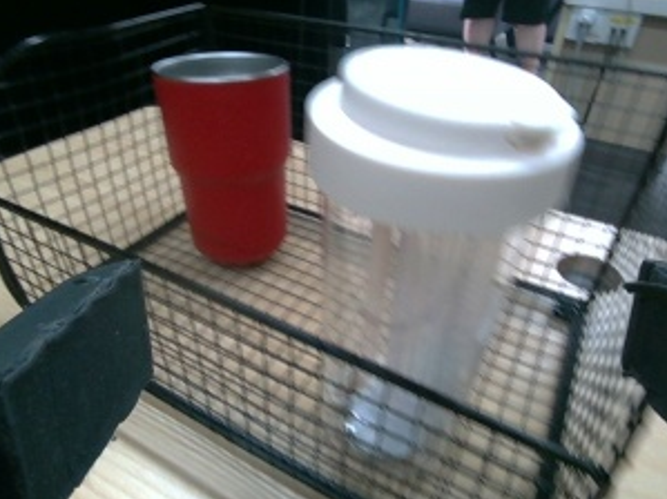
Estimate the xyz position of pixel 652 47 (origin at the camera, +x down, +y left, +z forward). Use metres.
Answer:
(-0.550, -0.868, 1.283)

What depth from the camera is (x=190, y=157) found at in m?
0.30

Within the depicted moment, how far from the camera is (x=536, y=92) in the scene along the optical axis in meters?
0.14

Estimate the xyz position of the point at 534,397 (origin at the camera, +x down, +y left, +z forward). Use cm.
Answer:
(8.5, -11.5, 27.4)

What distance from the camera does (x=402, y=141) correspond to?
129 mm

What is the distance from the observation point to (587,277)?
366mm

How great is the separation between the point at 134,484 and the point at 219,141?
0.621ft

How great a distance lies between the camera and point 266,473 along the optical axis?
239 millimetres

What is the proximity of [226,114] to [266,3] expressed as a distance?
1.25 metres

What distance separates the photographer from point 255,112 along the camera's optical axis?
29.1 centimetres

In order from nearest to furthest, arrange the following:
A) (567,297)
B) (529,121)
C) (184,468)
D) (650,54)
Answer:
1. (529,121)
2. (184,468)
3. (567,297)
4. (650,54)

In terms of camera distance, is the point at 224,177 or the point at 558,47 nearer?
the point at 224,177

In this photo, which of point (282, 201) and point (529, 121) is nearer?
point (529, 121)

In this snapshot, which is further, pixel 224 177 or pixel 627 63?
pixel 627 63

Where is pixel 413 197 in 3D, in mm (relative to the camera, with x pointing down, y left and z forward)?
(-14, -21, 127)

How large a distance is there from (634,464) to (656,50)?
142.5 centimetres

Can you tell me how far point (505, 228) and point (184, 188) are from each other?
0.811ft

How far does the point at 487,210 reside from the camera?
0.418 feet

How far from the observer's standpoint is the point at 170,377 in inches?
11.19

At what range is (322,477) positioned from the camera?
0.23 metres

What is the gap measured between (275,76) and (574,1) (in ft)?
4.42

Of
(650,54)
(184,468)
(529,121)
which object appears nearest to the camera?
(529,121)
